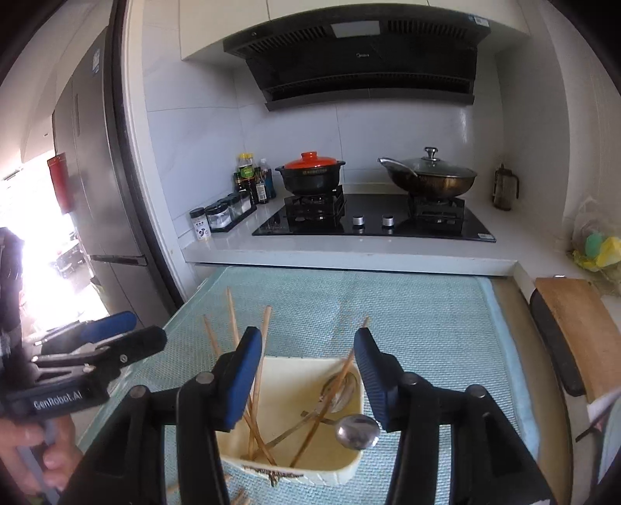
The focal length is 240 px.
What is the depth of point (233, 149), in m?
1.00
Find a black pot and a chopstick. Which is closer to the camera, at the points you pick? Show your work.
Black pot: pixel (322, 179), depth ≈ 76.8 cm
Chopstick: pixel (339, 379), depth ≈ 23.9 cm
Depths: 23.9 < 76.8
Closer to the camera: chopstick
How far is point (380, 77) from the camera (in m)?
0.66
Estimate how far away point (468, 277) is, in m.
0.50
